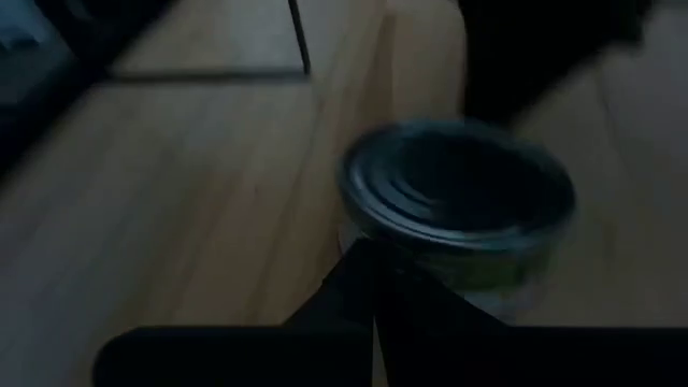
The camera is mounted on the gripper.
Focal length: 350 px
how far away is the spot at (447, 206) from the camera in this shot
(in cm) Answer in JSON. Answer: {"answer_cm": 12.0}
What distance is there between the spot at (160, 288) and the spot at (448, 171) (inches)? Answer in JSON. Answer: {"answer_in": 5.5}
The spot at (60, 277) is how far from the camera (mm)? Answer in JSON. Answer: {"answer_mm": 177}
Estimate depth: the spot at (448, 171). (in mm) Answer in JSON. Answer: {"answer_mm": 130}
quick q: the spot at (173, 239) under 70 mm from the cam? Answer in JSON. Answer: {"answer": false}
